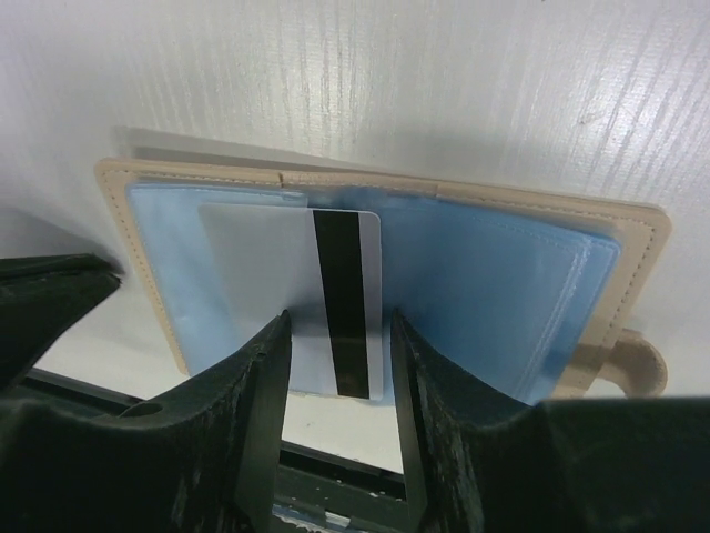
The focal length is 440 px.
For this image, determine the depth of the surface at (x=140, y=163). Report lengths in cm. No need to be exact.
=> 13
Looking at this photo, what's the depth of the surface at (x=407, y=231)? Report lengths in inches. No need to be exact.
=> 5
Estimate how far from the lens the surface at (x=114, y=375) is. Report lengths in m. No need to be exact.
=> 0.24
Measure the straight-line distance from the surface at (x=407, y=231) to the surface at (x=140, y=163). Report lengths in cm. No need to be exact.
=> 8
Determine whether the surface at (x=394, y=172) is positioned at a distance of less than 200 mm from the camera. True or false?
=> true
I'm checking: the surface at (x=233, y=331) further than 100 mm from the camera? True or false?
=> true
